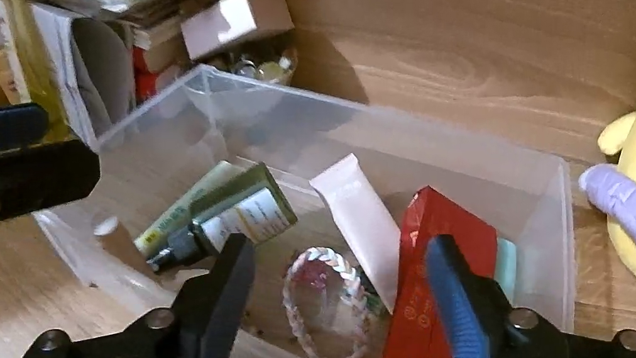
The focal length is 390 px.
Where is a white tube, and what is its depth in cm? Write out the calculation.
Location: (361, 218)
Endpoints: (348, 245), (392, 219)
Apparent size = √((392 − 348)² + (245 − 219)²) = 51 px
Physical size ≈ 3.0 cm
Depth = focal length × physical size / apparent size = 390 × 3.0 / 51 = 22.9 cm
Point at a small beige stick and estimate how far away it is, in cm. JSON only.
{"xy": [109, 233], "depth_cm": 13.7}
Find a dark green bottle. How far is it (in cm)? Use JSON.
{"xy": [244, 214], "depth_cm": 20.2}
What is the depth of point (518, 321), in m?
0.072
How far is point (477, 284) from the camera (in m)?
0.089
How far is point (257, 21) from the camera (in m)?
0.288
